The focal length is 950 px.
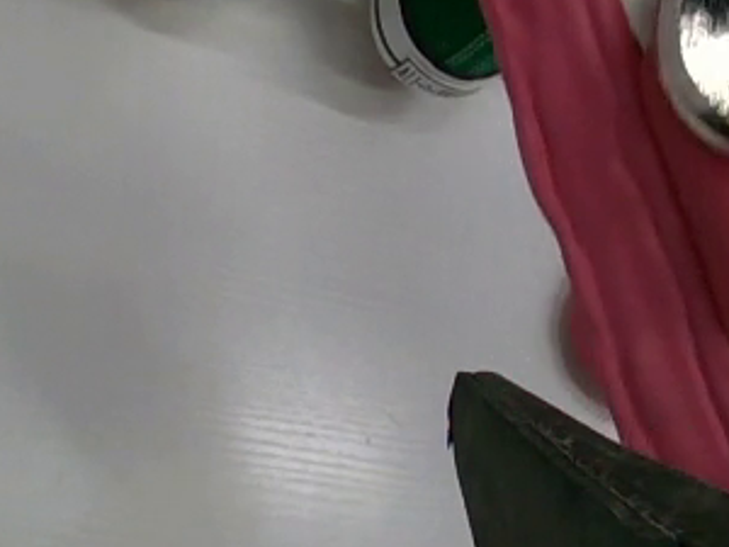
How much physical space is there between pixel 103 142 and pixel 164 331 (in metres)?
0.081

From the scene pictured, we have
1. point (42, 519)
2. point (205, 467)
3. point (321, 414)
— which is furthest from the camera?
point (321, 414)

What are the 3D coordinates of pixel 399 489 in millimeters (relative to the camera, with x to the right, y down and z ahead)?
(14, 93, 415)

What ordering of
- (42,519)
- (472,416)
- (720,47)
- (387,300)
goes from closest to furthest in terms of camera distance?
(472,416) → (720,47) → (42,519) → (387,300)

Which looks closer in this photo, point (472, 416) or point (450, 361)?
point (472, 416)

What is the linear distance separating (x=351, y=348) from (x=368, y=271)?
37 mm

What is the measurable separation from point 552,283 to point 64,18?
0.264 m

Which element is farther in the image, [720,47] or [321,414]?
[321,414]

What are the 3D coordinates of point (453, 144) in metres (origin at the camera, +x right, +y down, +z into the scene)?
(0.041, -0.062, 0.472)

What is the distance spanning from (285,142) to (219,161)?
0.034 m

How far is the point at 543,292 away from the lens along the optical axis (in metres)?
0.482

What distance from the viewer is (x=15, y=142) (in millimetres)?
356

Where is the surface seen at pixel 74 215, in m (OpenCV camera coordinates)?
(-0.114, -0.023, 0.362)

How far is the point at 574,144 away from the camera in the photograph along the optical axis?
0.200 m

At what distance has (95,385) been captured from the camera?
0.353 meters

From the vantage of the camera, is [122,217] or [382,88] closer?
[122,217]

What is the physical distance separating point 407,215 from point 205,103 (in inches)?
4.25

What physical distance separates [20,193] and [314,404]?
149mm

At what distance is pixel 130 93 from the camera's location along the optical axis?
1.266 ft

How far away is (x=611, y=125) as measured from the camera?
0.196 metres

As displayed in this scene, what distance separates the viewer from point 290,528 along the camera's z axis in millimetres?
384

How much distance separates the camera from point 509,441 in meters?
0.126

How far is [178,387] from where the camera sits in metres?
0.371
